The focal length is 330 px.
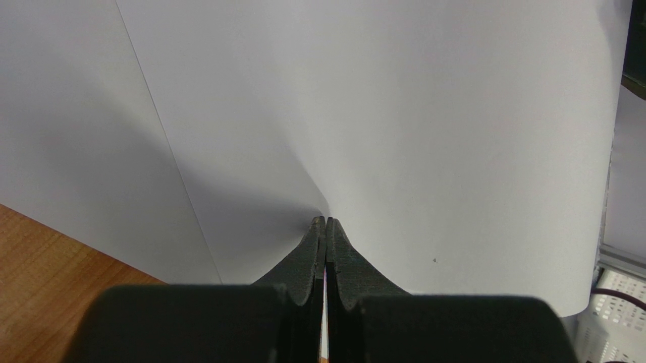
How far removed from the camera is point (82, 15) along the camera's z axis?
83 mm

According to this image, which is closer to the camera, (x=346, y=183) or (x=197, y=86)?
(x=197, y=86)

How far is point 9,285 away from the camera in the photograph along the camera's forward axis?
0.09 meters

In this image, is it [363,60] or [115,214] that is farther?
[363,60]

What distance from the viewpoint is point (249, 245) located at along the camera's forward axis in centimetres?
13.3

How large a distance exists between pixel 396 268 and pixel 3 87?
18.1cm

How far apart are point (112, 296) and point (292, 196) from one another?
10.7 cm

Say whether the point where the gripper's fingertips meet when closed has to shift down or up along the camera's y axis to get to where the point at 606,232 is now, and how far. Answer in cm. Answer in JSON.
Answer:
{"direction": "down", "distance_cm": 6.1}

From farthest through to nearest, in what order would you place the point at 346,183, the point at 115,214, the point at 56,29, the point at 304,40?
the point at 346,183, the point at 304,40, the point at 115,214, the point at 56,29

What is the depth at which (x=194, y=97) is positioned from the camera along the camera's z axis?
105 millimetres

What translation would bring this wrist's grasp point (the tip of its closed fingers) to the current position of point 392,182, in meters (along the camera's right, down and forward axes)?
(0.034, -0.020, 0.021)

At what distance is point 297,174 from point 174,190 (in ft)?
0.16

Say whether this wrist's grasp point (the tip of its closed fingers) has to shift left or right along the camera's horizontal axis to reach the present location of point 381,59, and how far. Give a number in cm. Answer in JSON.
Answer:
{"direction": "right", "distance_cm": 2.5}

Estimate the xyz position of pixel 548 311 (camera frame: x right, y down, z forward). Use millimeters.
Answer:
(22, 12, 32)

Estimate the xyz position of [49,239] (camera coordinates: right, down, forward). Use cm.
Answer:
(-7.9, 1.6, 9.2)

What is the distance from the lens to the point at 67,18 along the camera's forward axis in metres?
0.08

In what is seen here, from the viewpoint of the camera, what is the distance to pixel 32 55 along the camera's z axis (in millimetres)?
80

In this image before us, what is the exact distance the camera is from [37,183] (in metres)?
0.09

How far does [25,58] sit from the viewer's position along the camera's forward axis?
7.9 cm

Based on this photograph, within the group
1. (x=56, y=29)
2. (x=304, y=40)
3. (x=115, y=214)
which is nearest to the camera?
(x=56, y=29)

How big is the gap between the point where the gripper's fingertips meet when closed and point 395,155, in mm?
51

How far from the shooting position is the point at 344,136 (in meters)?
0.15

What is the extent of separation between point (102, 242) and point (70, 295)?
0.060 ft

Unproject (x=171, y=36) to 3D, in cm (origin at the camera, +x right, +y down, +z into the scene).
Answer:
(-4.6, -4.4, 9.6)

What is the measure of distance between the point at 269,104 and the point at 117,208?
0.06 metres

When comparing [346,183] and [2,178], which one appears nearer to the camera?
[2,178]
